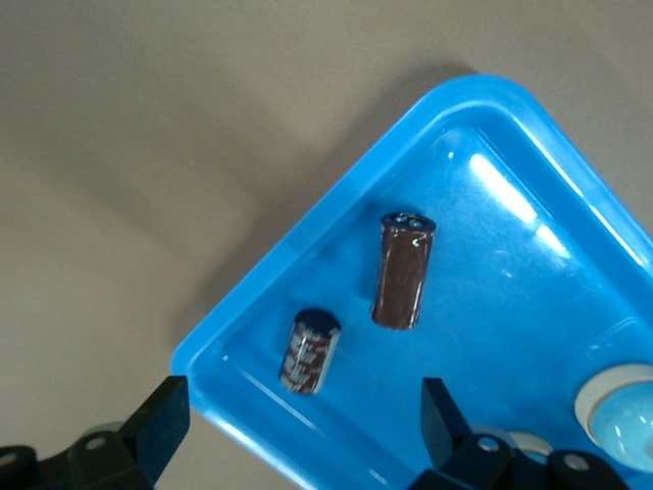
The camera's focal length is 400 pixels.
Hey, can you tell whether the gripper is left or right of the blue tray seen at (538,291) in this picture? Left
Should the gripper move down or up in the image to stay away from the blue tray seen at (538,291)? Down
Measured against the blue tray seen at (538,291), does the brown capacitor seen at (406,232) sit left or right in the frame? Left
Which 3D move takes the electrolytic capacitor seen at (316,329) to the blue tray seen at (538,291), stated as camera left/right, up/down and forward/back distances? I need it in m. Right: 0.134 m / up: 0.022 m / forward: 0.004 m
In the image, is the brown capacitor seen at (406,232) down or up with respect to the electrolytic capacitor seen at (316,329)? Up
